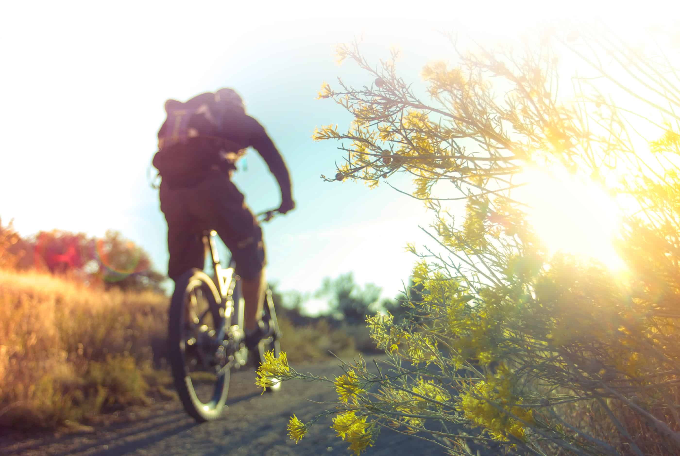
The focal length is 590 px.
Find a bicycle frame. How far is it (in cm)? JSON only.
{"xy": [224, 280], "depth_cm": 313.8}
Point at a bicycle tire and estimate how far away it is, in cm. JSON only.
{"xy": [180, 347], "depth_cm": 257.1}
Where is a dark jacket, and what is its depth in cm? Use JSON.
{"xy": [231, 146], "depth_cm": 287.9}
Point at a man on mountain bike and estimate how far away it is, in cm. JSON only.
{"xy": [217, 192], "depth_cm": 275.2}
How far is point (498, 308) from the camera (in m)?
1.409
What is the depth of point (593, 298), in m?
1.413
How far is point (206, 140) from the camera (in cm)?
274.2
